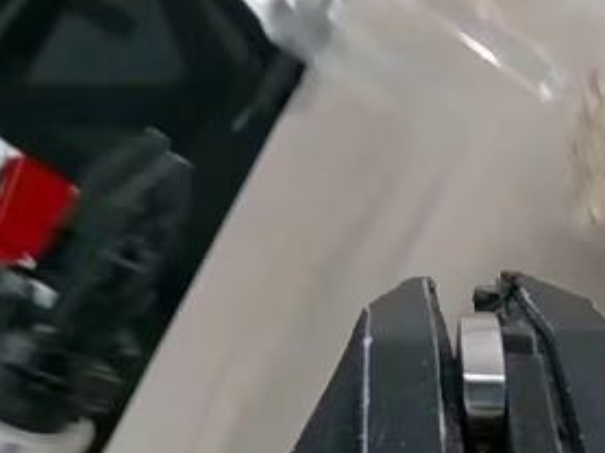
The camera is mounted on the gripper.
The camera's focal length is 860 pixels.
Input: how far between pixel (386, 360) and pixel (451, 375)
[millimetres]
Output: 6 mm
Input: As seen in the photo, which lies farther from the camera: pixel (586, 247) or pixel (558, 292)?
Output: Pixel (586, 247)
Input: Pixel (329, 231) nearer to the lens than pixel (549, 364)? Reply YES or NO.
Output: NO
Input: Quick one: depth of pixel (386, 360) in millimetres?
Output: 74 mm
Input: Find the distance between pixel (451, 375) and the camera. [millimetres]
Output: 75 mm
Input: Can you tell how far pixel (414, 229) is from the camera in millimetres?
Output: 363 mm
